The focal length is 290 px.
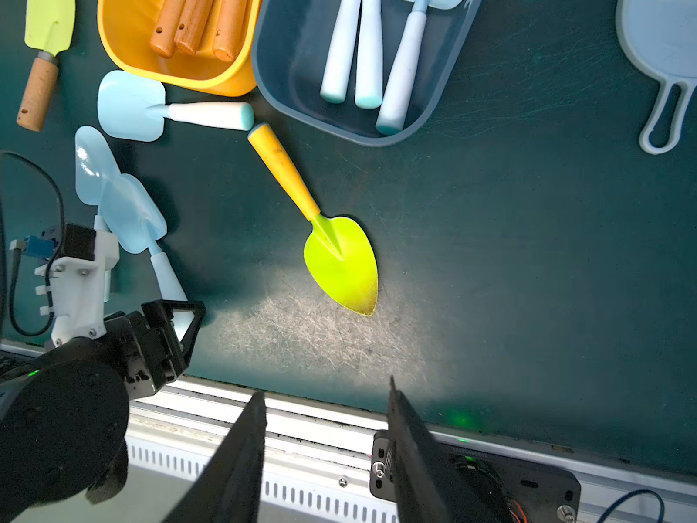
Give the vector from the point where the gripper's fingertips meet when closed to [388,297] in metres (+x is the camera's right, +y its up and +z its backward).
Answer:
(0.046, 0.011, -0.228)

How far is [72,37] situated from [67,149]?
0.123 m

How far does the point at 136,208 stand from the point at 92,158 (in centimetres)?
7.8

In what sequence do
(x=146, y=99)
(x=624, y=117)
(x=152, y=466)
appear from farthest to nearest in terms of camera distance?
(x=152, y=466) → (x=146, y=99) → (x=624, y=117)

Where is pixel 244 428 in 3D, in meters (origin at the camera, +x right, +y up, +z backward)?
(-0.026, -0.038, -0.072)

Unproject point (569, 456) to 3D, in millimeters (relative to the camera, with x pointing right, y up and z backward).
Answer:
(220, -183, -329)

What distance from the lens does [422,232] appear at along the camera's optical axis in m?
0.311

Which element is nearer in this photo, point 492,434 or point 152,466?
point 492,434

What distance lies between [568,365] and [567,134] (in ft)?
0.678

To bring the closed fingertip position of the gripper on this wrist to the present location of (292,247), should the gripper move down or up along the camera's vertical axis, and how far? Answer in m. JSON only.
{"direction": "up", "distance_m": 0.062}

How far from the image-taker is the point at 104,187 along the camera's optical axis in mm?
330

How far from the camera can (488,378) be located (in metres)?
0.327

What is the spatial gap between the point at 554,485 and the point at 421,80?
393 millimetres

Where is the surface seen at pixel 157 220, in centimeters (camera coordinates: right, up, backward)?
(-22.9, 4.6, -32.8)

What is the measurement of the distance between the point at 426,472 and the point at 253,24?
300mm

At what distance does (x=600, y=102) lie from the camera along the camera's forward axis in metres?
0.279

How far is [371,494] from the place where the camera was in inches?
12.92

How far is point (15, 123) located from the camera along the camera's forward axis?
34.0 cm

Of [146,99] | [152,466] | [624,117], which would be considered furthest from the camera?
[152,466]

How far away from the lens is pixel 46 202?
353 mm

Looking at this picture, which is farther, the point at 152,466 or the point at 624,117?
the point at 152,466

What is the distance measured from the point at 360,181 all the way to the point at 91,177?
331 millimetres

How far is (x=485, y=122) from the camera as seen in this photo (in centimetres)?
29.0

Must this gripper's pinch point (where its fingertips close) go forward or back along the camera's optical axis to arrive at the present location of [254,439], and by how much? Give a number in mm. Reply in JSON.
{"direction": "back", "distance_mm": 22}

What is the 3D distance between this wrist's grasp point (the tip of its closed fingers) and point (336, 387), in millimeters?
265

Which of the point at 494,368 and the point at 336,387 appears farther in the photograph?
the point at 336,387

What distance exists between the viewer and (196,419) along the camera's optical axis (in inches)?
14.70
